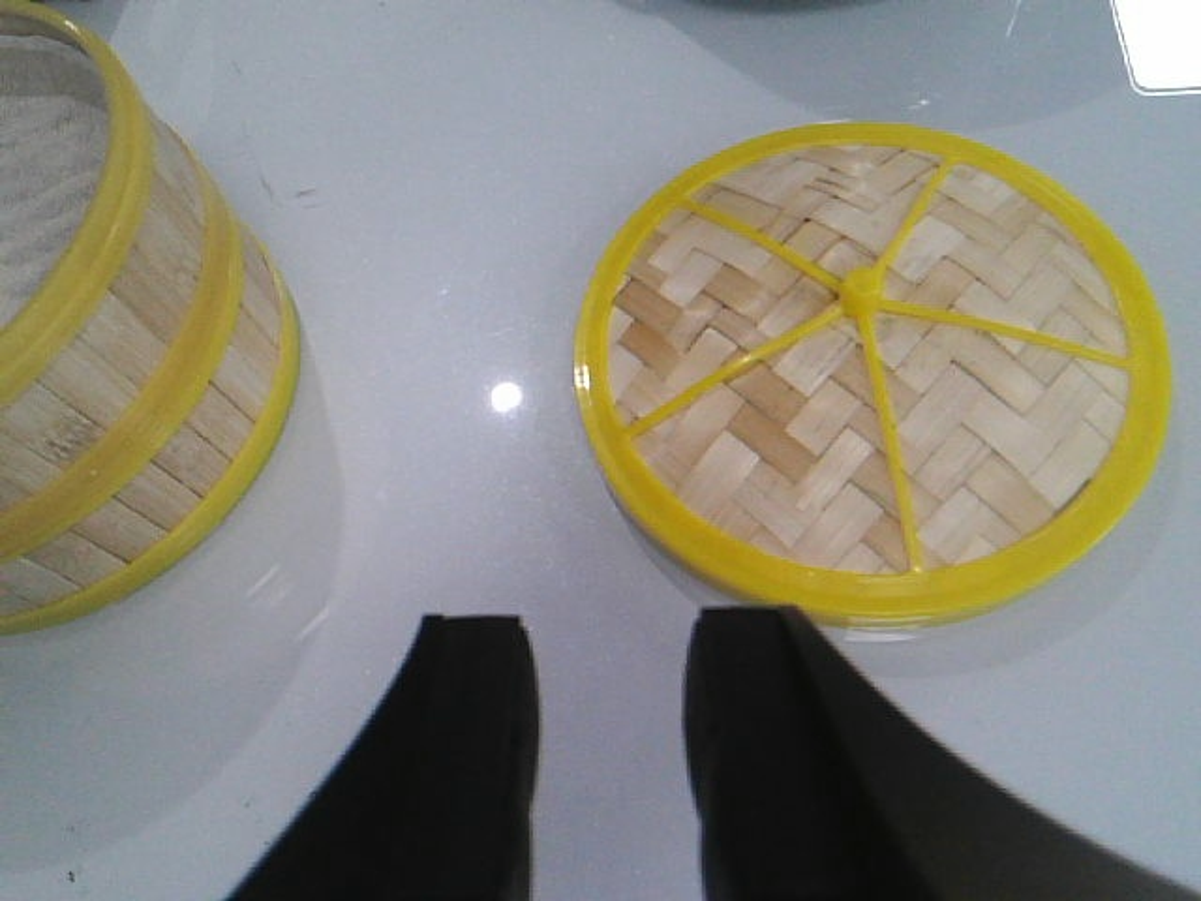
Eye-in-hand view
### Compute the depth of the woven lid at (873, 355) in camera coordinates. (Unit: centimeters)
~33.2 centimeters

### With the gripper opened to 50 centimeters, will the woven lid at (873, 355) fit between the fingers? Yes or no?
yes

